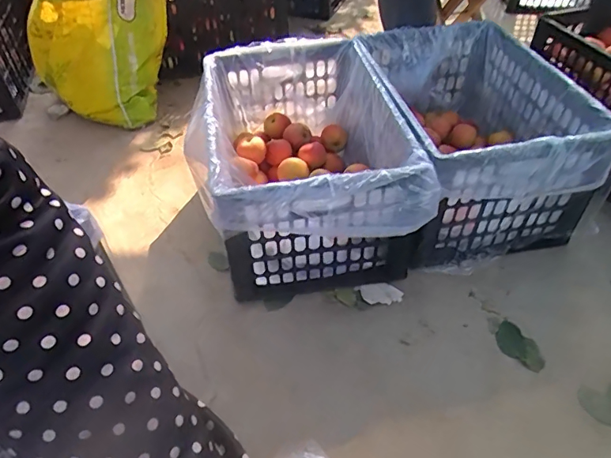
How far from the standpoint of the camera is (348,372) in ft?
2.626

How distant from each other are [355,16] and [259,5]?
465 millimetres

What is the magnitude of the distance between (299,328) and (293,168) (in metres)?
0.346

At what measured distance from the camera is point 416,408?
749 mm

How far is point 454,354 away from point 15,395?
0.719m

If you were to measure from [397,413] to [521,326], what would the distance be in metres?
0.268

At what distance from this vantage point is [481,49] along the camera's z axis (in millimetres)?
1006

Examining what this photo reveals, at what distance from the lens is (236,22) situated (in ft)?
4.851

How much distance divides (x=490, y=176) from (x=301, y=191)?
305 mm

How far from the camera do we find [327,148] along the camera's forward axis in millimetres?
1077

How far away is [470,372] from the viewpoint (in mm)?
785

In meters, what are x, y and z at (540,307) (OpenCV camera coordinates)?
(0.407, 0.137, 0.843)

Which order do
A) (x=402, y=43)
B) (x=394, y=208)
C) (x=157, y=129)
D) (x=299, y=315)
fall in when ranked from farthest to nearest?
(x=157, y=129), (x=402, y=43), (x=299, y=315), (x=394, y=208)

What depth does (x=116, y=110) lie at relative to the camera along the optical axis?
1.262 meters

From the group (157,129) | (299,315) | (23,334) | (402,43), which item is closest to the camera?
(23,334)

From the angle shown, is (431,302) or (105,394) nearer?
(105,394)

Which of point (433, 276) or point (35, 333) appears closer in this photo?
point (35, 333)

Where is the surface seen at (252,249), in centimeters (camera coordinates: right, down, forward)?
(-9.0, 3.4, 80.9)

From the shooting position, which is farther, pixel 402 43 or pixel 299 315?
pixel 402 43

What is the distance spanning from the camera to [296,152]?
3.441ft

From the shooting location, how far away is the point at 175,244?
3.348 ft

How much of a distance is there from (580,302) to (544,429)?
0.249 metres

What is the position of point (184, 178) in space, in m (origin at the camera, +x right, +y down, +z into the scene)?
(-0.297, -0.125, 1.160)
